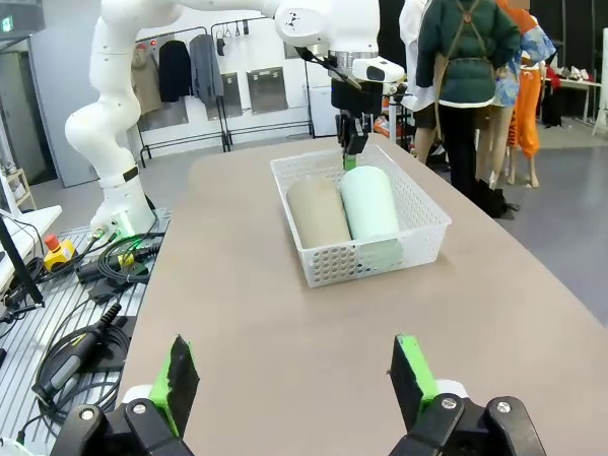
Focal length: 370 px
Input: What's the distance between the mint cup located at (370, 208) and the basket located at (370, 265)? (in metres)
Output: about 0.084 metres
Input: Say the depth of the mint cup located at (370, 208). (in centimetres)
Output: about 51.8 centimetres
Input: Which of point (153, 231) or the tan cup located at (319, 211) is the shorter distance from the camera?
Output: the tan cup located at (319, 211)
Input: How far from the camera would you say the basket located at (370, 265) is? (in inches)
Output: about 19.2 inches
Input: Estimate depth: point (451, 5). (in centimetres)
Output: about 152.1 centimetres
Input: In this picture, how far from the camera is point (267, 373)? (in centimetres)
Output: about 37.5 centimetres
